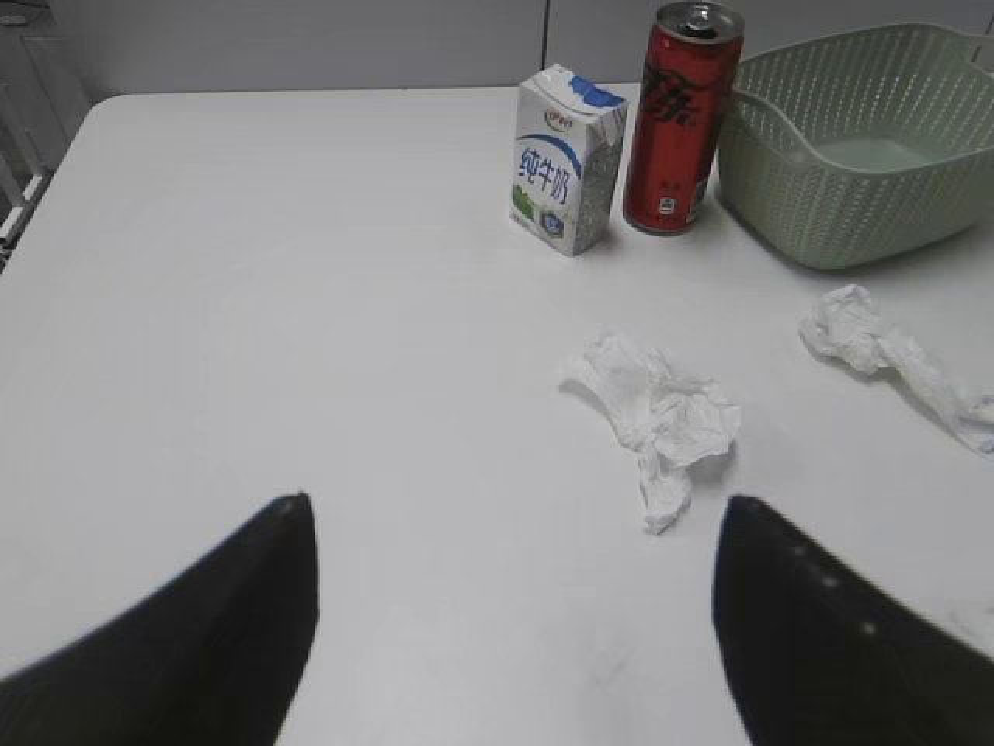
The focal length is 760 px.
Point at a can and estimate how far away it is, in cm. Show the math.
Position in the image: (695, 38)
Edges: (639, 109), (720, 124)
Span in pixels = √((720 − 639)² + (124 − 109)²) = 82 px
Actual span ≈ 5.3 cm
Depth = focal length × actual span / span in pixels = 760 × 5.3 / 82 = 49.1 cm
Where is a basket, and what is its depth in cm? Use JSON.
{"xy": [858, 146], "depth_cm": 61.8}
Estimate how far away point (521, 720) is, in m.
0.332
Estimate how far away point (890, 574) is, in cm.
38.2
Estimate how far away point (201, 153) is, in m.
0.618
